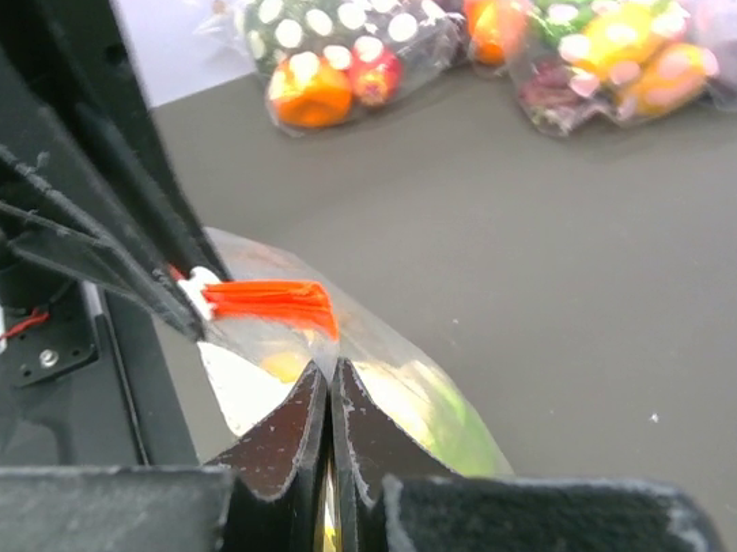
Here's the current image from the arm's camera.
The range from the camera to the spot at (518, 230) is 49.3 cm.
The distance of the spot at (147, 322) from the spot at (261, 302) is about 34.5 cm.
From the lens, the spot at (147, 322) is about 45.7 cm away.
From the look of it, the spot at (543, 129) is 56.8 cm from the camera.
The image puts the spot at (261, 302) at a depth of 15.4 cm.
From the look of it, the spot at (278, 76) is 54.7 cm from the camera.
